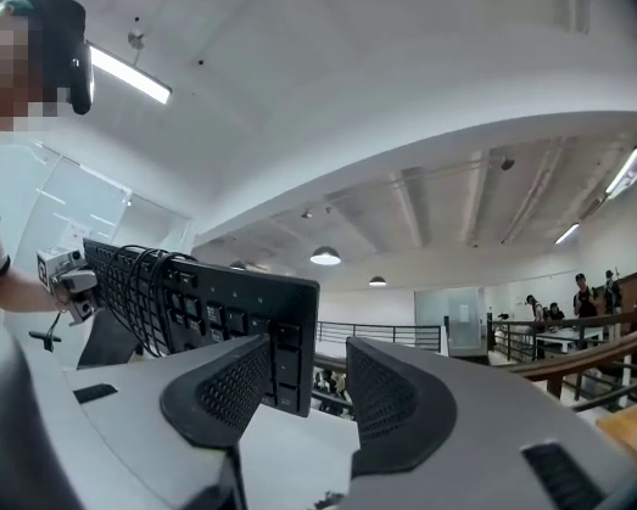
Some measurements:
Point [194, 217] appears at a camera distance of 2.1m.
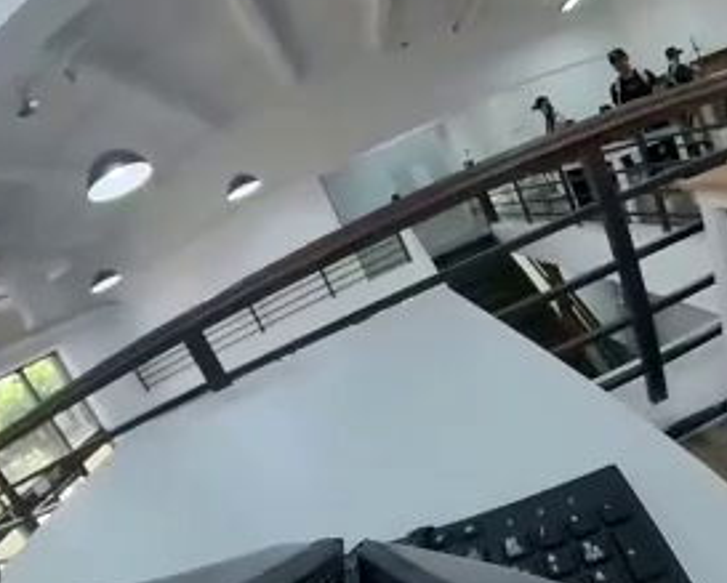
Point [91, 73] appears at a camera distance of 3.1m.
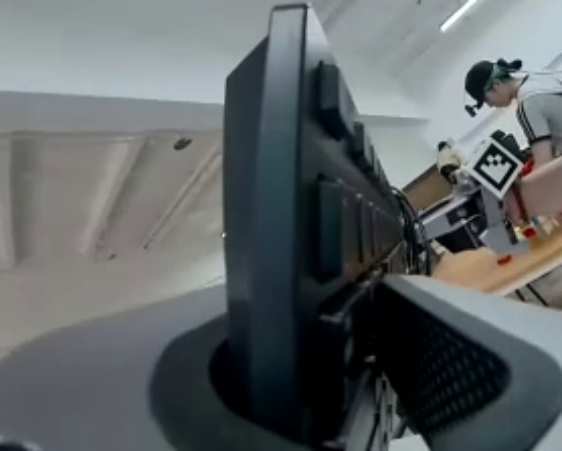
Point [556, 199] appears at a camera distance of 0.3m.
